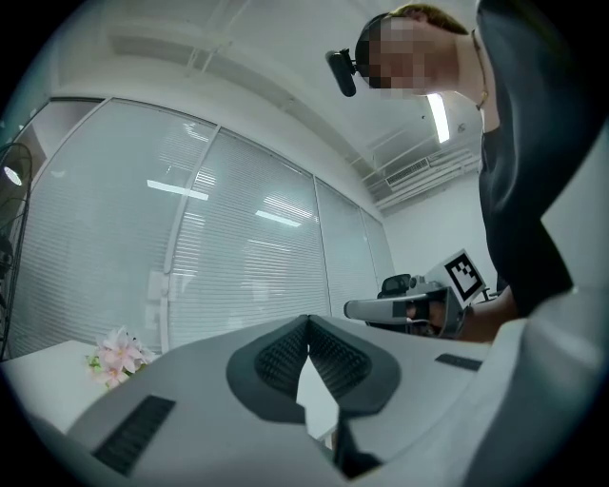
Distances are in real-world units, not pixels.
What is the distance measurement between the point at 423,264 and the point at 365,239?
1401 millimetres

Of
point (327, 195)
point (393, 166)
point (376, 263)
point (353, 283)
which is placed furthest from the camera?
point (393, 166)

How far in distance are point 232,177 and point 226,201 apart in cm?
21.0

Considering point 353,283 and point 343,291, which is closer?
point 343,291

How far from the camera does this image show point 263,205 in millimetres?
976

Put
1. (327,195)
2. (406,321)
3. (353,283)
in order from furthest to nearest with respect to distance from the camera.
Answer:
(327,195) > (353,283) > (406,321)

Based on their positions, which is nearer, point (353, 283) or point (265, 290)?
point (265, 290)

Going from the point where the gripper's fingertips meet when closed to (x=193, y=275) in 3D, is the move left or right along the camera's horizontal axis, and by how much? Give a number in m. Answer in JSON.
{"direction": "left", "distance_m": 0.543}

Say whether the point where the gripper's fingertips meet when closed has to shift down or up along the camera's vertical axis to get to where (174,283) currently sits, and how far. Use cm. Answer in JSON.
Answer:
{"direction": "down", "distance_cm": 12.8}

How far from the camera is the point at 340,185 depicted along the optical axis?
6.331 ft

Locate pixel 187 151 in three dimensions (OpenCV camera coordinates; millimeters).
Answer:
(-766, -606, 678)

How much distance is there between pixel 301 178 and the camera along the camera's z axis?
1.383m

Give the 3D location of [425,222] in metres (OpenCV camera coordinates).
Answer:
(2.370, -0.436, 2.305)

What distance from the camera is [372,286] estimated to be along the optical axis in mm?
1677

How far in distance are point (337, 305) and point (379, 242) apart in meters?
1.653

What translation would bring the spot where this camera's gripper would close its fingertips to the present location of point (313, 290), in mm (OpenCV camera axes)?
(54, 295, 928)

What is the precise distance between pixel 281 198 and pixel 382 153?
2.418 m

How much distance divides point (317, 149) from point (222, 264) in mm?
2014

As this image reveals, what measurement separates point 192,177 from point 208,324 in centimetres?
82.1

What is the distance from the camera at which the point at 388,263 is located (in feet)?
7.721

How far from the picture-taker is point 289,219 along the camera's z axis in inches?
43.54

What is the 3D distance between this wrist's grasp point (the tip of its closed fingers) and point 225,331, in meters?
0.731

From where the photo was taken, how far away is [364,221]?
2.161 m

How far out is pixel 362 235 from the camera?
1.911 m

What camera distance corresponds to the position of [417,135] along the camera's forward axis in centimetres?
177.8

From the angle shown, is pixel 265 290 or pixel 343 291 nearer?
pixel 265 290

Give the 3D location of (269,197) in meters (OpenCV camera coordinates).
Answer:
(-0.270, -0.358, 1.043)
